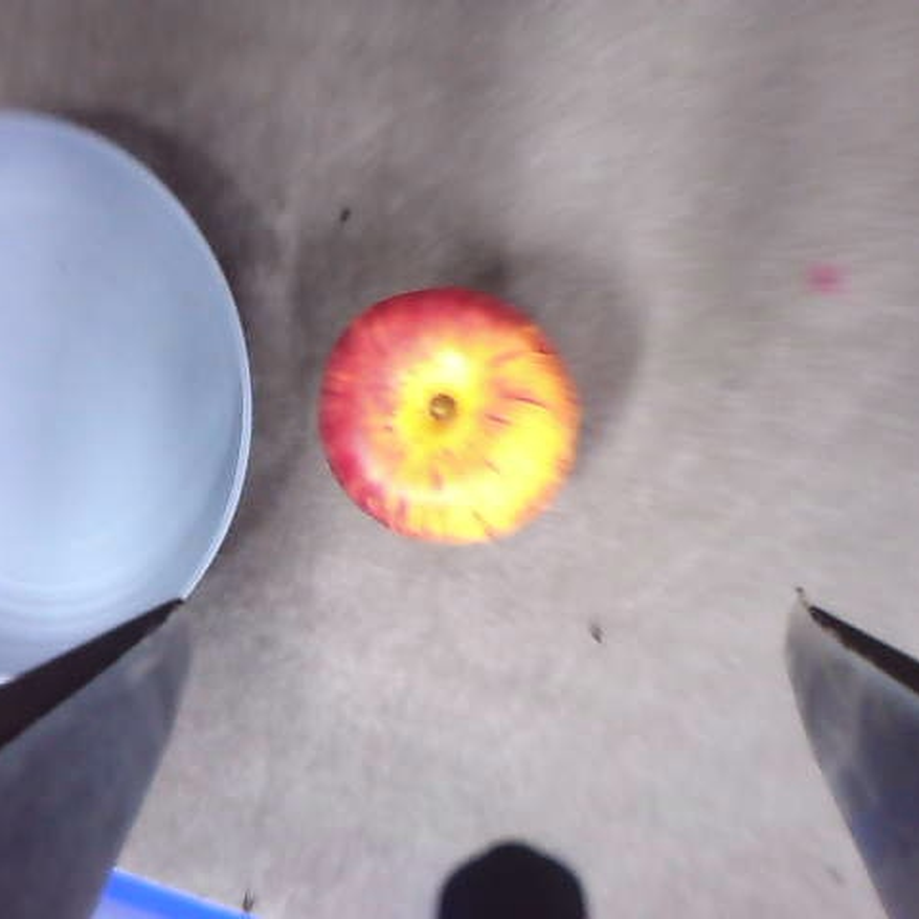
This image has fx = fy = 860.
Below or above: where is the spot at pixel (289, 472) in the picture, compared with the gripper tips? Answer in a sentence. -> The spot at pixel (289, 472) appears above the gripper tips in the picture.
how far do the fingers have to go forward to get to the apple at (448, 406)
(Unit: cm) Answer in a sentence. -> Ignoring sideways offset, the apple at (448, 406) is ahead of the fingertips along the approach axis by 10.8 cm.
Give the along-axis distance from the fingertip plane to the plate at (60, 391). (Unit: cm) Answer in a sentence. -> Moving straight along its axis, the tool tip reaches the level of the plate at (60, 391) after 20.5 cm.
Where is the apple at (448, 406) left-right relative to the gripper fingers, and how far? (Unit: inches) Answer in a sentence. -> The lateral offset of the apple at (448, 406) from the gripper fingertips is 0.5 in left.
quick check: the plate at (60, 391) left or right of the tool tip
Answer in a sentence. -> In this image, the plate at (60, 391) sits on the gripper's left.
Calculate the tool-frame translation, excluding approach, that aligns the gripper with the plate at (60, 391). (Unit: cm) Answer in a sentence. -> The alignment correction needed for the plate at (60, 391) in gripper coordinates is 16.8 cm left and 2.5 cm down.
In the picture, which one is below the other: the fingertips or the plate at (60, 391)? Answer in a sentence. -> The fingertips appear below the plate at (60, 391) in the picture.
